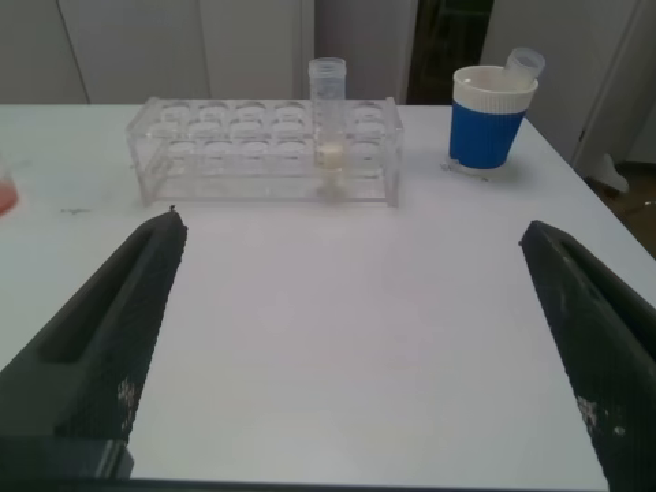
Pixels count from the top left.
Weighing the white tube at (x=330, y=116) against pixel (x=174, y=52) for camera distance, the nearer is the white tube at (x=330, y=116).
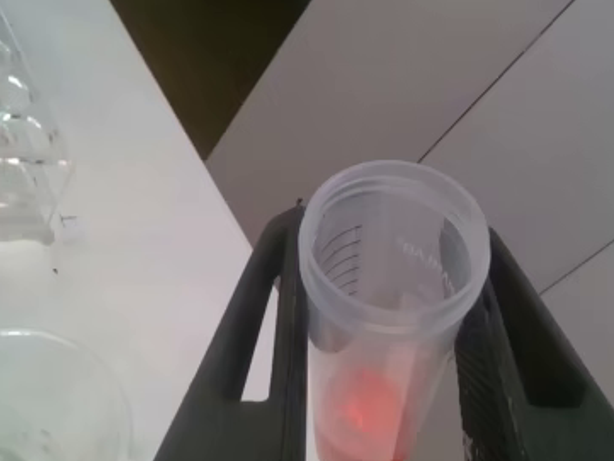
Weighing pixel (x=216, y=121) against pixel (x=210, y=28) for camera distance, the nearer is pixel (x=216, y=121).
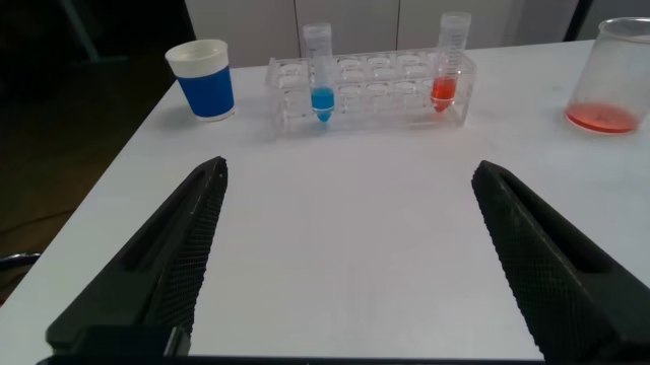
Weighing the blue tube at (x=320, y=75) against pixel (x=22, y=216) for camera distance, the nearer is the blue tube at (x=320, y=75).
